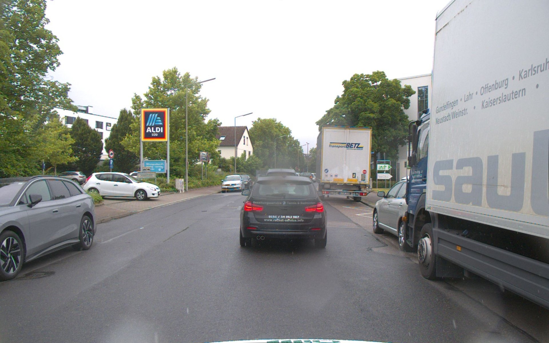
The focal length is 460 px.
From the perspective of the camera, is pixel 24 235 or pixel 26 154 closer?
pixel 24 235

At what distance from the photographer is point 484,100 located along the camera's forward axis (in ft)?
16.5

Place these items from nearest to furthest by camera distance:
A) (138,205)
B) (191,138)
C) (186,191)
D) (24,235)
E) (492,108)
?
1. (492,108)
2. (24,235)
3. (138,205)
4. (186,191)
5. (191,138)

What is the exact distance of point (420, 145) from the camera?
26.5 feet

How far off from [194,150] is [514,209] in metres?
42.9

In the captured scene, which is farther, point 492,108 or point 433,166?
point 433,166

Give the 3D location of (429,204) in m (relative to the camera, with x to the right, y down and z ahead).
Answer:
(2.14, 0.49, 6.59)

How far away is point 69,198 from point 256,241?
12.8 feet

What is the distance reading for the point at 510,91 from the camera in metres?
4.45

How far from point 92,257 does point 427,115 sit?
6579mm

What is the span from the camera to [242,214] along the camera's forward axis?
8563 millimetres

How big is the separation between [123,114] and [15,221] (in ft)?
238

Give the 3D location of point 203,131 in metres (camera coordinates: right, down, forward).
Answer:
(-7.92, -3.78, 48.52)

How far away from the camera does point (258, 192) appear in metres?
8.67

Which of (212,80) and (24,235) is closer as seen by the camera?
(24,235)

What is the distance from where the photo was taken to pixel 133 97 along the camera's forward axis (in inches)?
1813

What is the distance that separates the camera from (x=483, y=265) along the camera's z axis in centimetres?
505

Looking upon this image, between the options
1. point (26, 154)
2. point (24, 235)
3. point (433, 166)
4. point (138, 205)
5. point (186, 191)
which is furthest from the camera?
point (186, 191)

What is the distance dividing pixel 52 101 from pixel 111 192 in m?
8.31

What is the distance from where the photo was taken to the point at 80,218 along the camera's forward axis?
31.0 feet

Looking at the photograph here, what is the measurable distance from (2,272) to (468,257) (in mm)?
6365

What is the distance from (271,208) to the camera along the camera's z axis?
27.9 feet

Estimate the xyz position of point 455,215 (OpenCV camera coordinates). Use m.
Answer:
(2.17, 0.54, 5.66)
